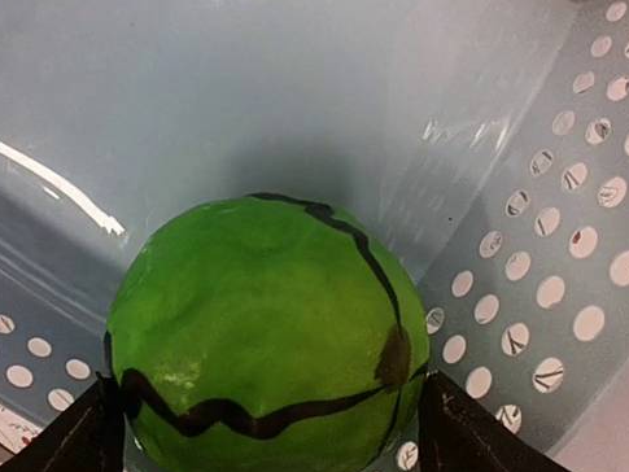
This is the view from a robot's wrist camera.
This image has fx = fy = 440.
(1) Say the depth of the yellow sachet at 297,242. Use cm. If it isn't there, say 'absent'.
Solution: absent
